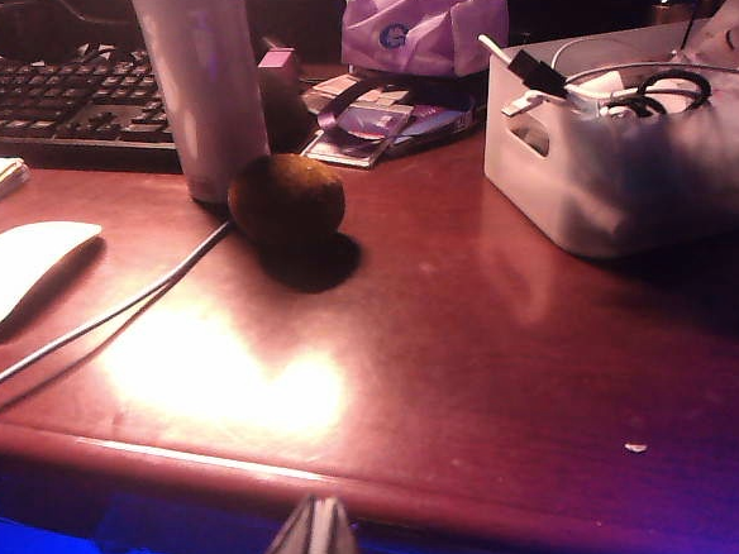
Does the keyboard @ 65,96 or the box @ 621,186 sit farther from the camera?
Farther: the keyboard
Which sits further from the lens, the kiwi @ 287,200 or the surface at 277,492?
The kiwi @ 287,200.
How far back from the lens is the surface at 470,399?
Maybe 251 millimeters.
